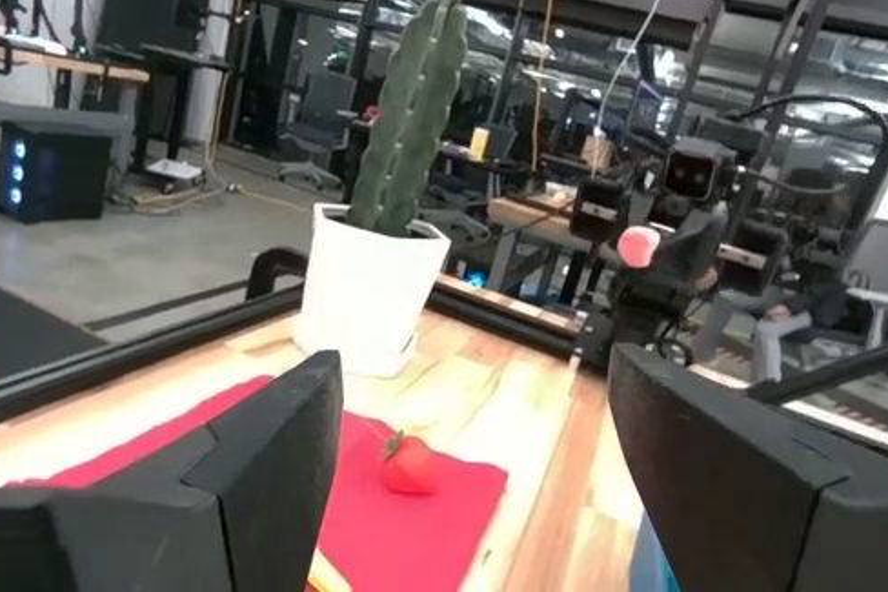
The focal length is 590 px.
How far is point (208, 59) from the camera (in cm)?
405.7
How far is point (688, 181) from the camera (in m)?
0.55
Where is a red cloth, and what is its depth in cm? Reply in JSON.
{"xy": [399, 540], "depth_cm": 37.0}
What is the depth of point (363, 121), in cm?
496.6
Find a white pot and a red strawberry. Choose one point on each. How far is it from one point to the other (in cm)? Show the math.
White pot: at (370, 279), depth ≈ 54.5 cm
Red strawberry: at (410, 458), depth ≈ 41.1 cm
Gap across the image ≈ 12.8 cm
Depth gap = 54.5 − 41.1 = 13.4 cm
Straight-line distance = √(gap across the image² + depth gap²) = √(12.8² + 13.4²) = 18.5 cm
